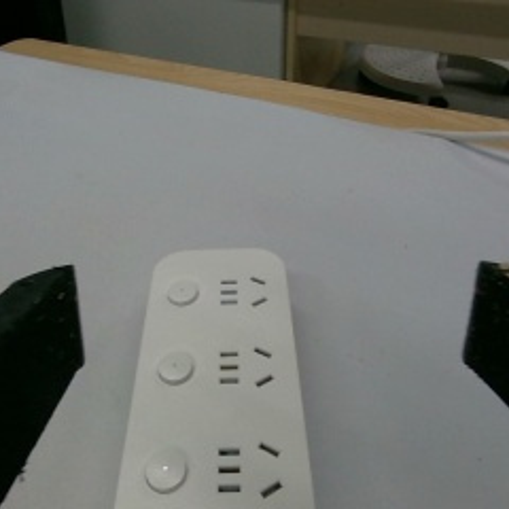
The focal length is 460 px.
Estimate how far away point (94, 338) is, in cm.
24.0
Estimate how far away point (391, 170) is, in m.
0.338
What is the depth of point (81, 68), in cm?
51.9
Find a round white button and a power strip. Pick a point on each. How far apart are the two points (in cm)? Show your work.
Round white button: at (168, 463), depth ~ 16.0 cm
Power strip: at (215, 450), depth ~ 16.4 cm
Difference across the image ~ 1.6 cm
Depth difference = 16.4 - 16.0 = 0.4 cm
Distance = sqrt(difference across the image**2 + depth difference**2) = sqrt(1.6**2 + 0.4**2) = 1.6 cm
